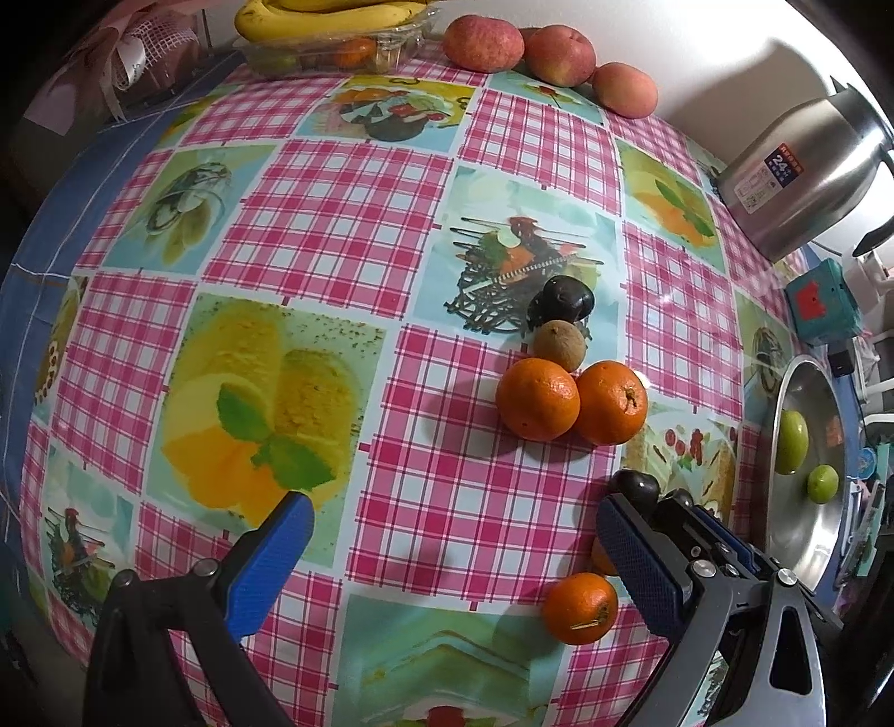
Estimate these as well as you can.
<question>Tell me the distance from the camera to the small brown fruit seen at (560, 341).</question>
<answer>5.9 in</answer>
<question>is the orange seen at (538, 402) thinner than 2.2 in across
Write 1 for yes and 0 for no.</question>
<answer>1</answer>
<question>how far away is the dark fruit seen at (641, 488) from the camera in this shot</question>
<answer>5.6 in</answer>
